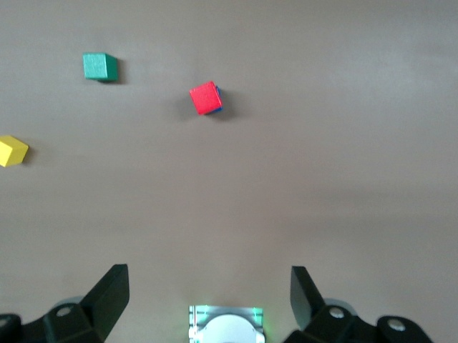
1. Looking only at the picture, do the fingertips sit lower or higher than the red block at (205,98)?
lower
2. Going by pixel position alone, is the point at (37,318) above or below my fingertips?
below
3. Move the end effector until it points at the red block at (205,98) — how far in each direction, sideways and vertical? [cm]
left: 3.4 cm; up: 15.9 cm
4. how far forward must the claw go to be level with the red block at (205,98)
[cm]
39.1 cm
